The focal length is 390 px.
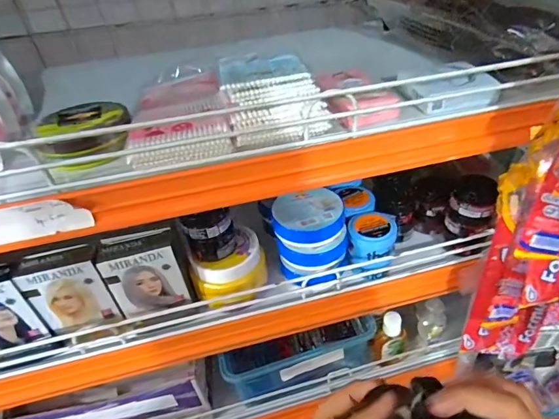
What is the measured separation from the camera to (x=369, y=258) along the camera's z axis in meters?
0.431

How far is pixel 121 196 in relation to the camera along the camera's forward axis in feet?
1.046

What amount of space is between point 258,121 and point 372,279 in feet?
0.793

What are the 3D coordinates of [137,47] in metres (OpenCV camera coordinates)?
(-0.218, -0.251, 0.615)

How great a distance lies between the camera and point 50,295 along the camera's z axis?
0.378m

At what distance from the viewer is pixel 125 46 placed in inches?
24.00

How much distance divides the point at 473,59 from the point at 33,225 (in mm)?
428

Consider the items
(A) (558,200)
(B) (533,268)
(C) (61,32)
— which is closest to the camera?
(A) (558,200)

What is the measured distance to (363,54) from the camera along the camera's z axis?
1.808 feet

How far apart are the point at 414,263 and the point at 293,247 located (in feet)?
0.495

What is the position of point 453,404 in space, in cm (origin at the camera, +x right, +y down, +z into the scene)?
(10.3, 11.5, 22.4)

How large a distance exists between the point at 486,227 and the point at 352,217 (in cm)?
15.2

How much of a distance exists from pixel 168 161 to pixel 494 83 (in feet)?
0.934

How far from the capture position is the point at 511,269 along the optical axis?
1.263 feet

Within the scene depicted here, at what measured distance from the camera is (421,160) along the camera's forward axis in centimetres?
36.2

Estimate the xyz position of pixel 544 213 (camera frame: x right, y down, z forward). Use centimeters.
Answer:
(21.9, 0.3, 31.1)

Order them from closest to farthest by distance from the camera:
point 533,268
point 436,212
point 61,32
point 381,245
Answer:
1. point 533,268
2. point 381,245
3. point 436,212
4. point 61,32

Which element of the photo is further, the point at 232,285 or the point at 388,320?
the point at 388,320

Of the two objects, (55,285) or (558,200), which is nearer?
(558,200)

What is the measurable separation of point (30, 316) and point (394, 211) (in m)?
0.403

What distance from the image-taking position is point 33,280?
36.5cm

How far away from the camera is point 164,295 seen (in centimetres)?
40.4
